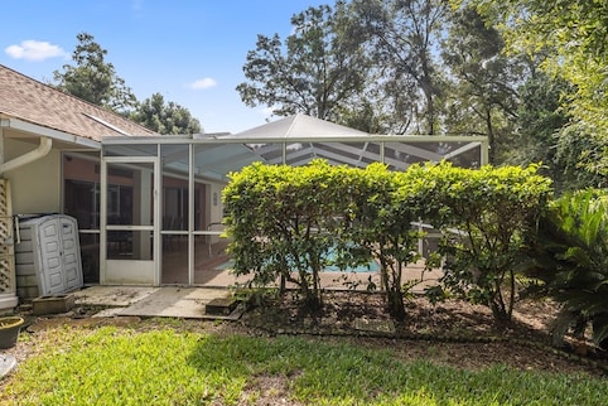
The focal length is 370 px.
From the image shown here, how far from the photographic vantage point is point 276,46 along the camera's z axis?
27.3m

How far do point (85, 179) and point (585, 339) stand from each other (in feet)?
30.0

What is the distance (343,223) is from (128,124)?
11404 mm

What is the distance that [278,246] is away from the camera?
517 centimetres

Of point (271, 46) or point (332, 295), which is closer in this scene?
point (332, 295)

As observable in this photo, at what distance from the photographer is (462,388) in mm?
3344

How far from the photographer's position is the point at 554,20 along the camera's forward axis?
494 centimetres

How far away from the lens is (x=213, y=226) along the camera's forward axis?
806cm

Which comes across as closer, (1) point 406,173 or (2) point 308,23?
(1) point 406,173

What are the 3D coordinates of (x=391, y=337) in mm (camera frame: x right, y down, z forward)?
(1155, 1770, 4835)

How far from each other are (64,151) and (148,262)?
2998mm

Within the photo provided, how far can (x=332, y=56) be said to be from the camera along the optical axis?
25268mm

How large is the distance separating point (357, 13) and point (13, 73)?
19136 millimetres

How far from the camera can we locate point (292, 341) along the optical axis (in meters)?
4.56

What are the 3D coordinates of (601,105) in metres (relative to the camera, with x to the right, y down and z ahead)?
(4.42, -1.45, 5.52)

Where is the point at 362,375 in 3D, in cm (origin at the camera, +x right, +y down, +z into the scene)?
(58, 170, 362)

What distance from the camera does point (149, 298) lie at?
6.72m

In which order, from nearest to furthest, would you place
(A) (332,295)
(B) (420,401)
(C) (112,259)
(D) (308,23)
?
1. (B) (420,401)
2. (A) (332,295)
3. (C) (112,259)
4. (D) (308,23)

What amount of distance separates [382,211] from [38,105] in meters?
7.84

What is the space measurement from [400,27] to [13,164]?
73.8 feet

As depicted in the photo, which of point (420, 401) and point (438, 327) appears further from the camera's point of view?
point (438, 327)

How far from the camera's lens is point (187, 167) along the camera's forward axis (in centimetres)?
763

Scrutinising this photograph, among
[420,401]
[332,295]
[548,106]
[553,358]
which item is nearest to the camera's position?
[420,401]
